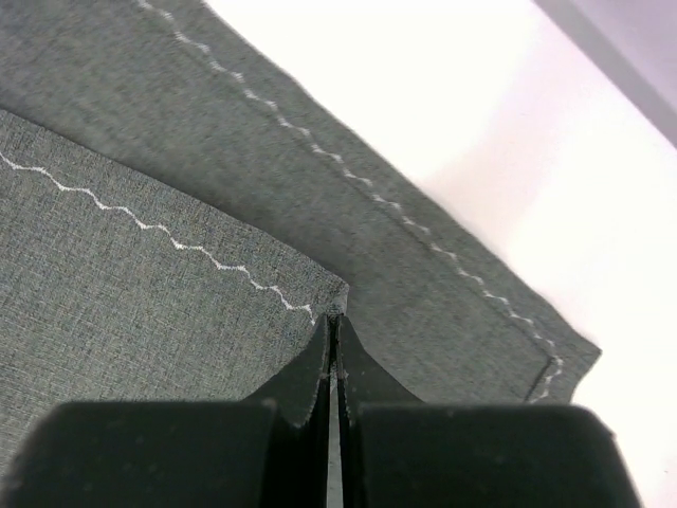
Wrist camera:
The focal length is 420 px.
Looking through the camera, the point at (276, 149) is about 9.0 in away.
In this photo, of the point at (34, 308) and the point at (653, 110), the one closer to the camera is the point at (34, 308).
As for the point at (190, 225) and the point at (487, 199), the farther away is the point at (487, 199).
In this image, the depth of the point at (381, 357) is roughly 9.7 in.
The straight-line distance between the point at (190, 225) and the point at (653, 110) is 12.9 in.
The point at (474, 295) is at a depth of 10.2 in.
